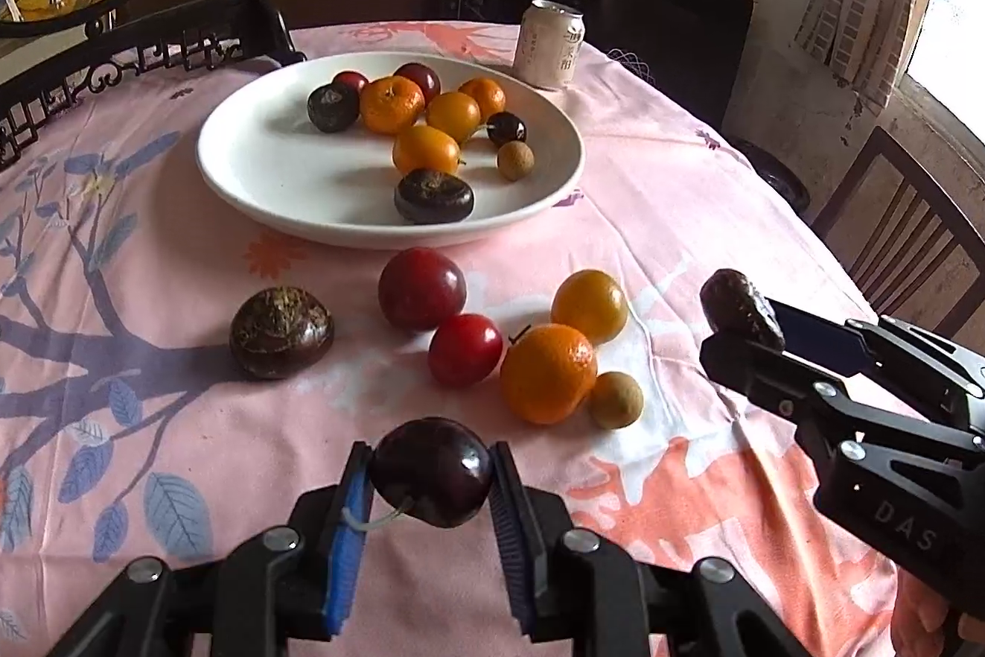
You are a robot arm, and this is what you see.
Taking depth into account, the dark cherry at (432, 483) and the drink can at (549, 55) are 44 centimetres apart.
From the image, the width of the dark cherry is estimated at 3 centimetres.
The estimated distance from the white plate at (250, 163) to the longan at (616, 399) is 26 centimetres.
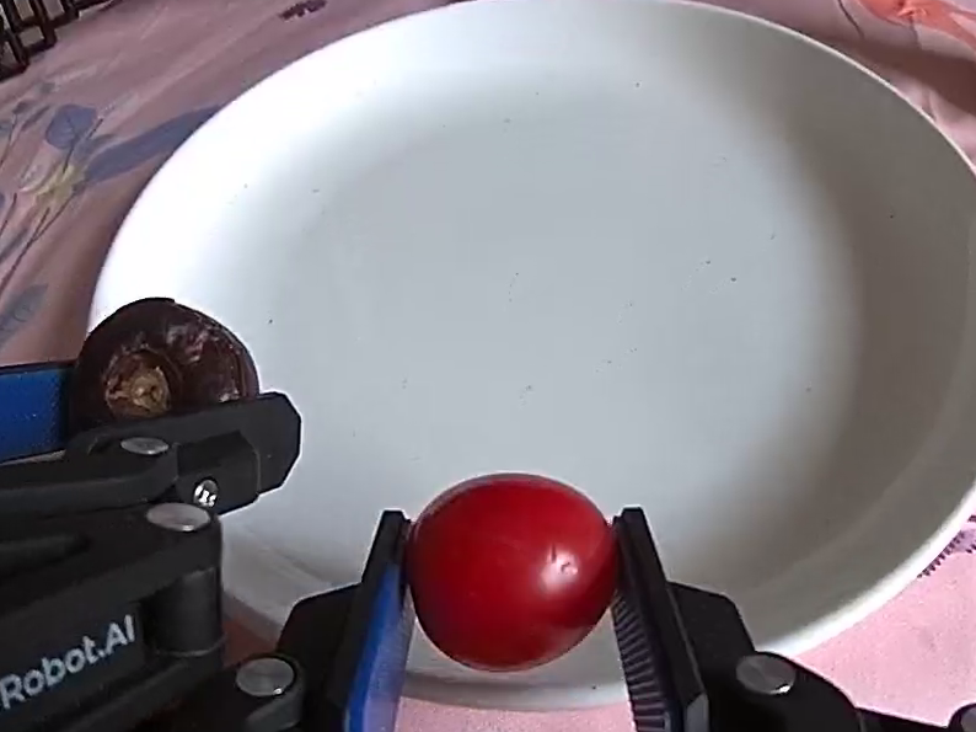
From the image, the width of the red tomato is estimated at 3 centimetres.
